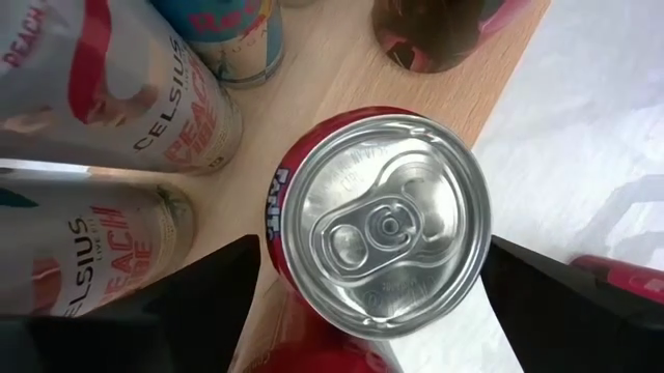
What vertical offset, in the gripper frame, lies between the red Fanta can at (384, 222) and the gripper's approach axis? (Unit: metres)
0.021 up
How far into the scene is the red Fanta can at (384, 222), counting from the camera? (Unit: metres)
0.080
